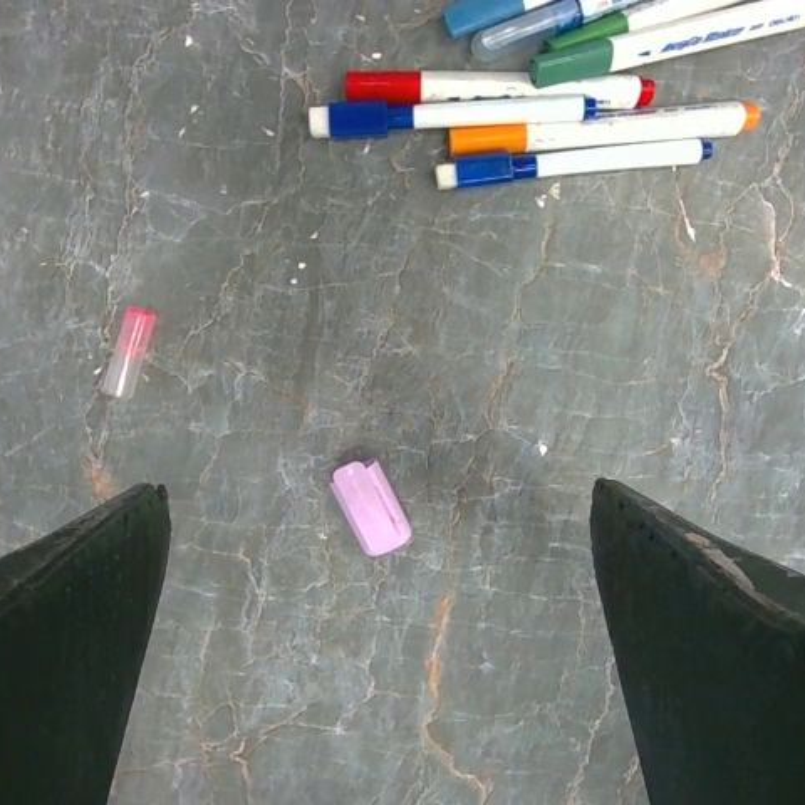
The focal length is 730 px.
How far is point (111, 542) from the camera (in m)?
0.12
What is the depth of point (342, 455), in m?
0.32
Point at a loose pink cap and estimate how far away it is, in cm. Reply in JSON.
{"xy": [373, 507], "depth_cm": 31.1}
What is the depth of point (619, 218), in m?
0.30
